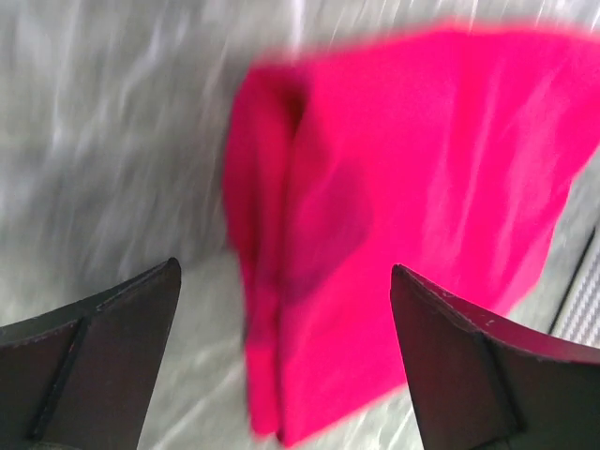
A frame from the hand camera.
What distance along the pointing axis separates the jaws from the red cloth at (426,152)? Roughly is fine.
~52 mm

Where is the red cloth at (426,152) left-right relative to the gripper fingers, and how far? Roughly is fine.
right: 63 mm

